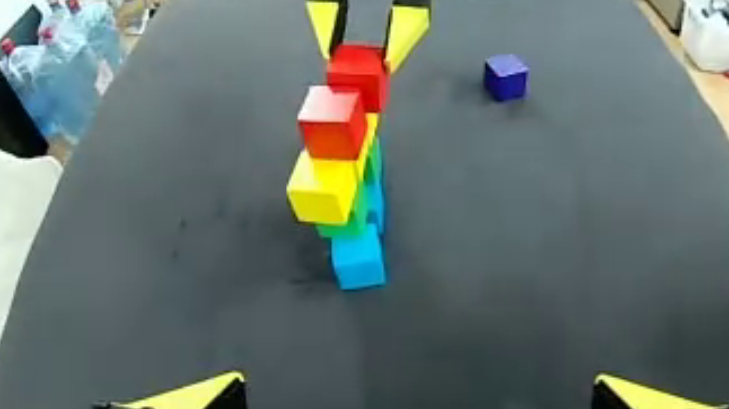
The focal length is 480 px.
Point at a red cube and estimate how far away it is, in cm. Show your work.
Pixel: (332, 118)
Edge pixels: (332, 91), (332, 159)
Span in the image = 159 - 91 = 68 px
True span ≈ 3.8 cm
Depth = focal length · true span / span in the image = 480 · 3.8 / 68 = 26.8 cm
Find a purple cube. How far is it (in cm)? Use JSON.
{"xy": [508, 73], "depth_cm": 40.1}
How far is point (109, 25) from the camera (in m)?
1.63
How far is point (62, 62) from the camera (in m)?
1.39
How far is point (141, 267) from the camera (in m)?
0.33
